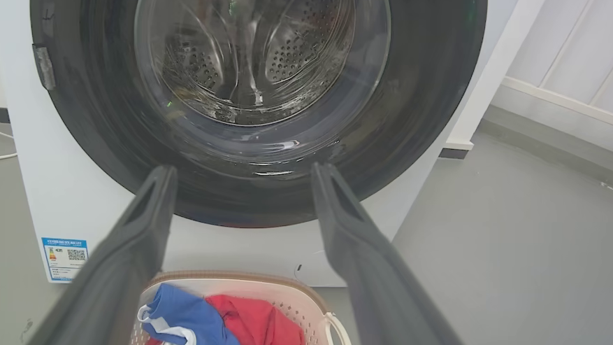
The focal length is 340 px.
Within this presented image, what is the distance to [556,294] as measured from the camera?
91.6cm

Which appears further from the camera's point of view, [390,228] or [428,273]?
[428,273]

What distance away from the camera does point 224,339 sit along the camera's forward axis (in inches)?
19.58

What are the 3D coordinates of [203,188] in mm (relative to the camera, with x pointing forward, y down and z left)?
(456, 22, 143)

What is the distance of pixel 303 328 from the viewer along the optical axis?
557 millimetres

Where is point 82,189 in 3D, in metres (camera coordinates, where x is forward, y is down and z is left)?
(0.450, 0.025, 0.319)

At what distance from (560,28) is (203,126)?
5.990 ft

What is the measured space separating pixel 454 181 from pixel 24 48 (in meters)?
1.248

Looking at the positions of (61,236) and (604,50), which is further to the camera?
(604,50)

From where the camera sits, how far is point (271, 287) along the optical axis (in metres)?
0.548

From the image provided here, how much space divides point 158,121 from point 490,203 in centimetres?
110.6

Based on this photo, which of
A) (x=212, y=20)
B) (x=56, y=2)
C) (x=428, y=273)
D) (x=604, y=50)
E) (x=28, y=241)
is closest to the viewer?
(x=56, y=2)

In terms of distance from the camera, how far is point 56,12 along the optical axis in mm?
292

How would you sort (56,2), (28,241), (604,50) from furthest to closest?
(604,50) → (28,241) → (56,2)

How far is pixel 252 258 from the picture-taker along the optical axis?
24.03 inches

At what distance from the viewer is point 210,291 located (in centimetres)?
53.0

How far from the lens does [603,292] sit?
37.87 inches

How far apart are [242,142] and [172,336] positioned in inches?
11.75

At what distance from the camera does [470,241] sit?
1.006m

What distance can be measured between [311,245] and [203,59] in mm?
366

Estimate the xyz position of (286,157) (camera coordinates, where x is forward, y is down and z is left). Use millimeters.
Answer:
(487, -21, 31)

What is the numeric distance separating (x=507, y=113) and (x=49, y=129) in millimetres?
1983
